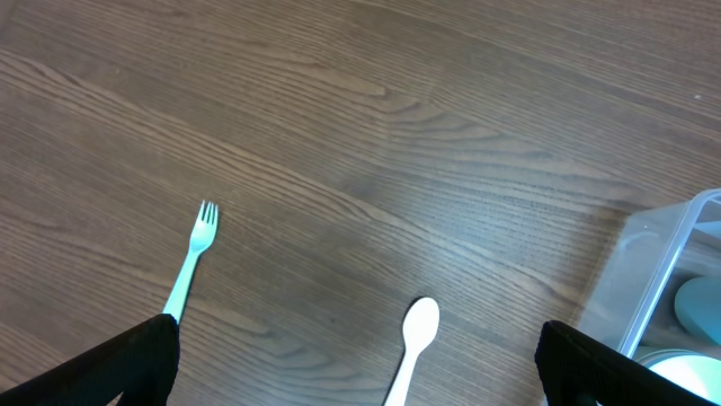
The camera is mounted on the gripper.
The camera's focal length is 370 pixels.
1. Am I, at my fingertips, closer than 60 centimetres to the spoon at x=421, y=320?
yes
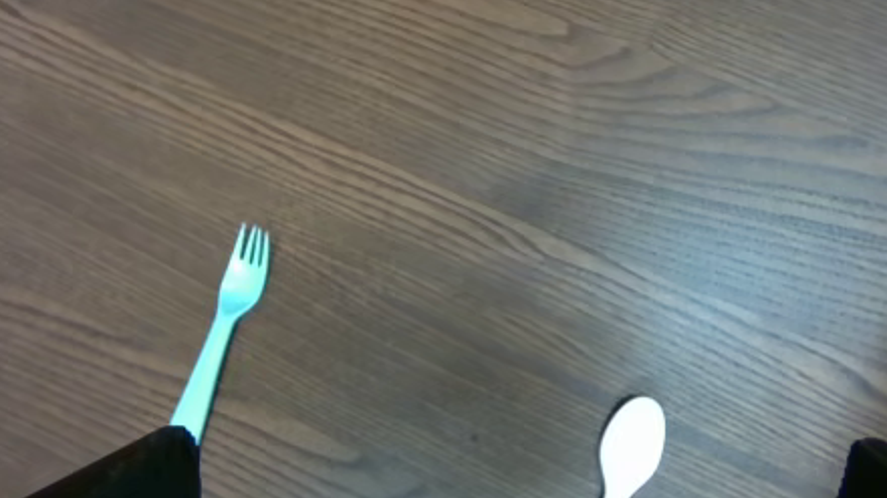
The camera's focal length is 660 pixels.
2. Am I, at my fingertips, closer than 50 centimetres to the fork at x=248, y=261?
yes
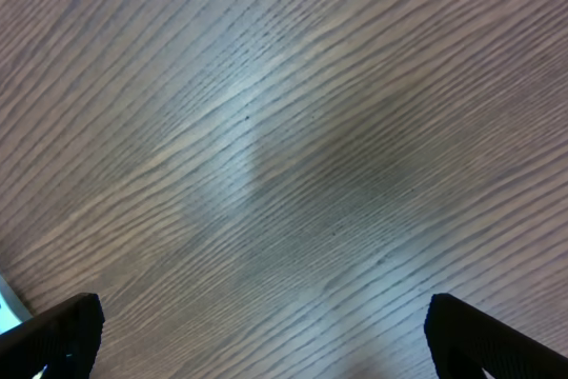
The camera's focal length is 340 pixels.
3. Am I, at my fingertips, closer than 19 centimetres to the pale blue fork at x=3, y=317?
no
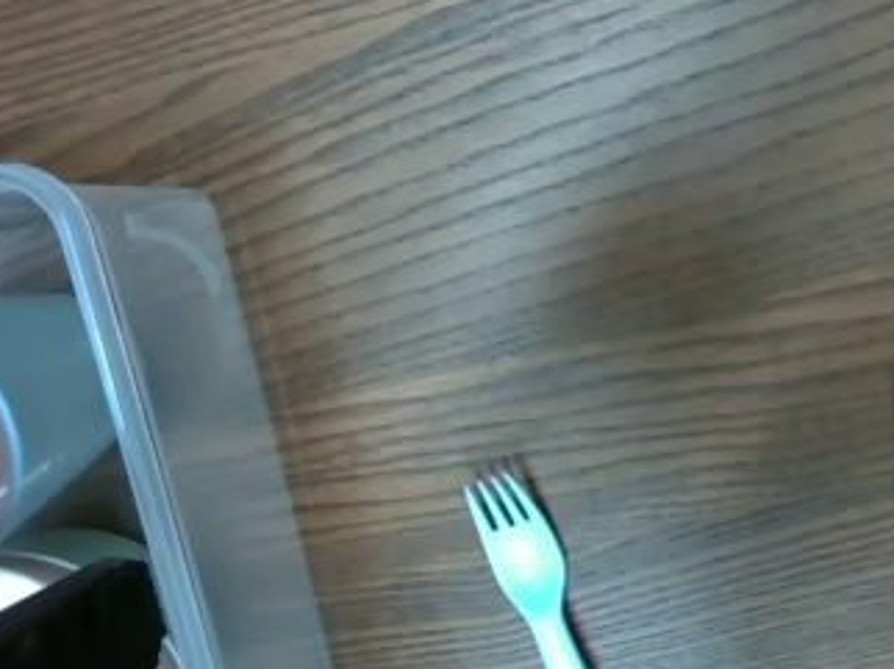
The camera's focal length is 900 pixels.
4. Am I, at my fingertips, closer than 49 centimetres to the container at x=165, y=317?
yes
